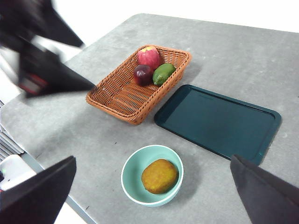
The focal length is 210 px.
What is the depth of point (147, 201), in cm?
39.7
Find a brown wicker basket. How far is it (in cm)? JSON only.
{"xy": [122, 96], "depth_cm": 62.8}
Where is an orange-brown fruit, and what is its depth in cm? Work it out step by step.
Position in the image: (159, 176)
Edges: (145, 188), (174, 164)
Span in the image = √((174 - 145)² + (188 - 164)²) = 38 px
Actual span ≈ 7.1 cm
Depth = focal length × actual span / span in the image = 210 × 7.1 / 38 = 39.2 cm
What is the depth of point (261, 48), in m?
0.66
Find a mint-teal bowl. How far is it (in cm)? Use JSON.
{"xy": [134, 164], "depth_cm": 44.3}
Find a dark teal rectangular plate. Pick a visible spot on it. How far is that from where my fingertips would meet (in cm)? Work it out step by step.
Where the fingertips would meet: at (155, 161), depth ≈ 12.3 cm
Dark teal rectangular plate: at (217, 122), depth ≈ 50.3 cm
Forward = object depth - fingertip depth = 50.3 - 12.3 = 38.0 cm
Right of the fingertips ≈ 15.3 cm
Down from the fingertips ≈ -0.4 cm
Total distance = √(forward² + right² + down²) = √(38.0² + 15.3² + (-0.4)²) = 41.0 cm
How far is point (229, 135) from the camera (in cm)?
47.3
